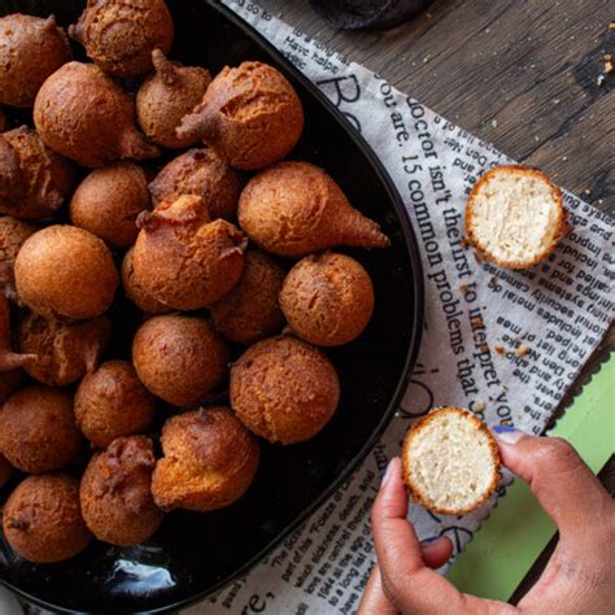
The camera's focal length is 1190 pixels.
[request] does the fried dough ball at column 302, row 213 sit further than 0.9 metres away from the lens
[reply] no
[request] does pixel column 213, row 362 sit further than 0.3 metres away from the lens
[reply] yes
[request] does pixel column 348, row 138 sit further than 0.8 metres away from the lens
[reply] no
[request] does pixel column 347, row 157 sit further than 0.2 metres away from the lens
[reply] yes
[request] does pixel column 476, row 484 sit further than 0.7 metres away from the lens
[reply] no
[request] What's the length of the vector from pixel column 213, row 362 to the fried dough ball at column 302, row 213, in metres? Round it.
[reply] Straight line: 0.07 metres.
